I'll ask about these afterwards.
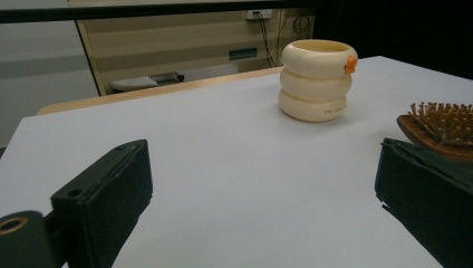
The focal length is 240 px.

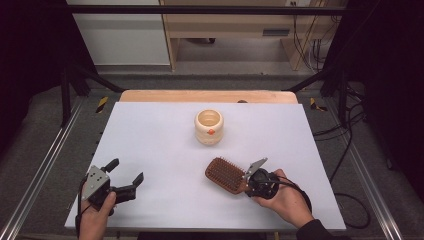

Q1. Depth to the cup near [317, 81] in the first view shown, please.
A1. 316 mm

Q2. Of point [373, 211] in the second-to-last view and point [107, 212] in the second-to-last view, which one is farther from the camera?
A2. point [373, 211] in the second-to-last view

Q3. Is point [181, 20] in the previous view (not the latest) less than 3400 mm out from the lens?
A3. yep

